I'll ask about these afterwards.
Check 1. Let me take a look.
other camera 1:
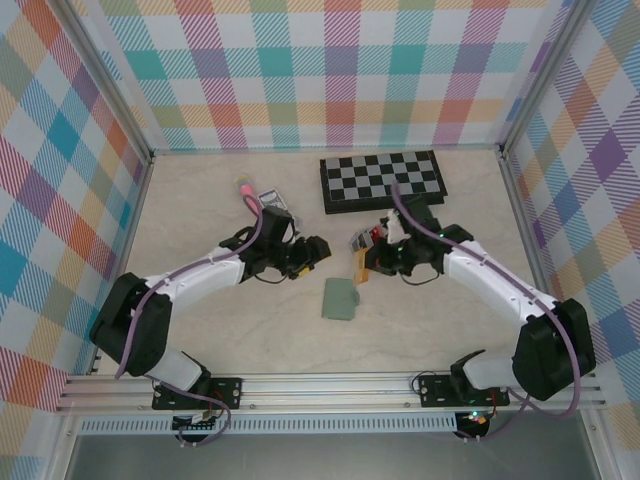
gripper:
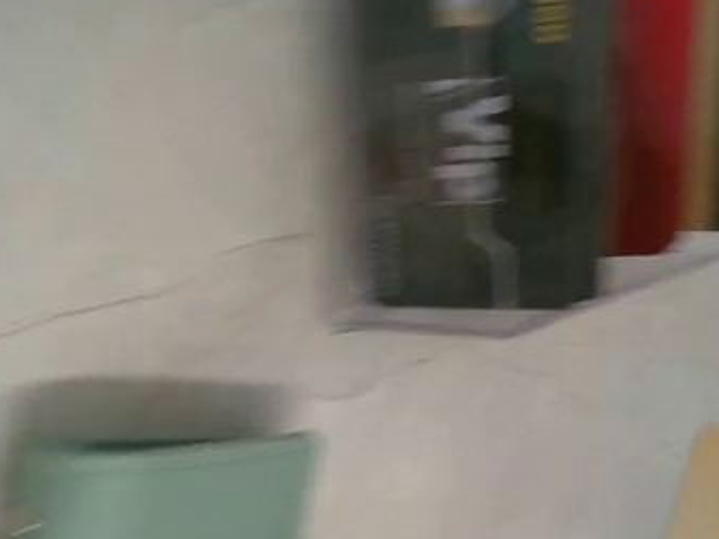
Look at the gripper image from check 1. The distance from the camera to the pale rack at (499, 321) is 0.217 metres.
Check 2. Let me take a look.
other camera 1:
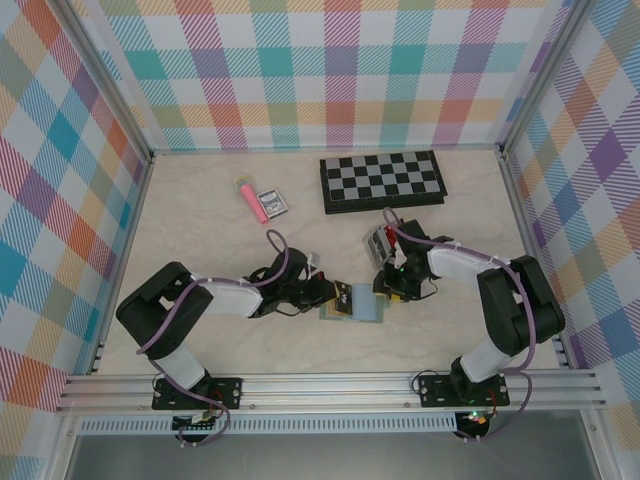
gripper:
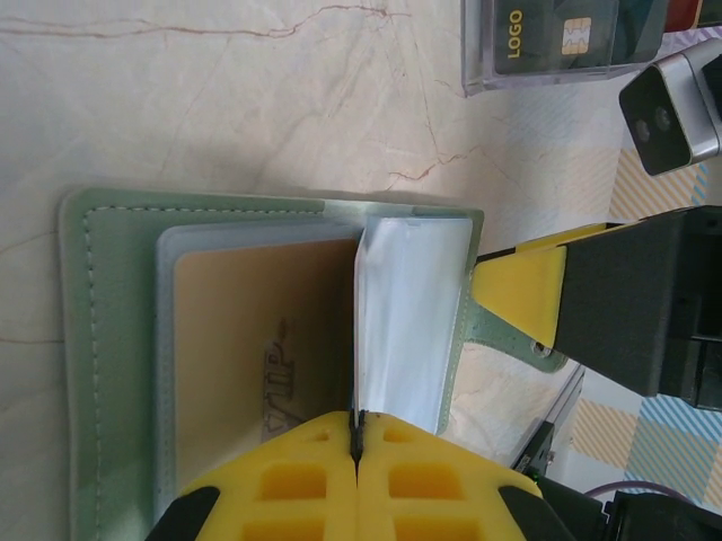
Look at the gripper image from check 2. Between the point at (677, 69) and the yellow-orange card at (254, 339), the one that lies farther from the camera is the point at (677, 69).
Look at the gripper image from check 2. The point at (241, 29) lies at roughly 0.087 metres from the camera.
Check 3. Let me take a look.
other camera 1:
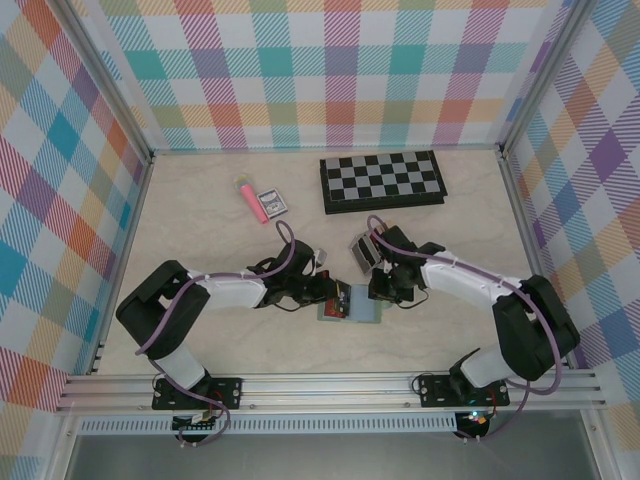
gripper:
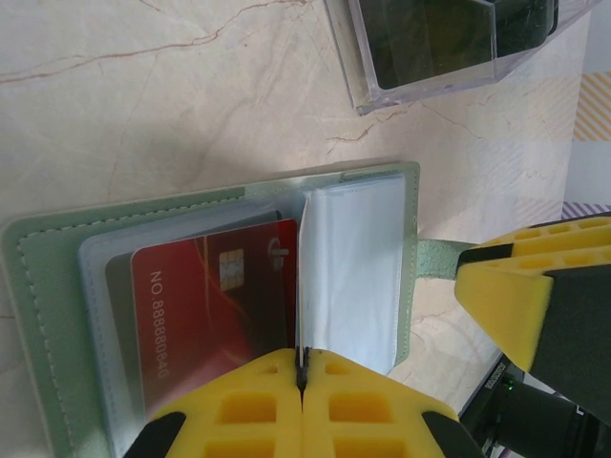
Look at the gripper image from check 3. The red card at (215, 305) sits 0.102 metres from the camera.
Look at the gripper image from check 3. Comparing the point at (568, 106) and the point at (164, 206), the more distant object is the point at (568, 106).
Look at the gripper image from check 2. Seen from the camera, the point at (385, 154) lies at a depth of 0.135 metres.
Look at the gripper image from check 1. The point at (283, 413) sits 0.224 metres from the camera.
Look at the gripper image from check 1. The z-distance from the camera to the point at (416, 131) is 0.212 metres.
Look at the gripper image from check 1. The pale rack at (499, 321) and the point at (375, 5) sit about 0.084 metres from each other.
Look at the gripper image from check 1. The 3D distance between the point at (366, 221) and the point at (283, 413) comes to 0.056 metres.
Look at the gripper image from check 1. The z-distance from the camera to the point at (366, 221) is 0.225 metres.
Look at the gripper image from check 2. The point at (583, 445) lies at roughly 0.651 metres from the camera.
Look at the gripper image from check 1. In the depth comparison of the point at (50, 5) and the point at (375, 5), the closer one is the point at (50, 5).
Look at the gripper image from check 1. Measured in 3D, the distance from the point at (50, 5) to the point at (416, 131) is 0.088 metres.
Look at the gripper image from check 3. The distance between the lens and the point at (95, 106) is 0.080 metres.
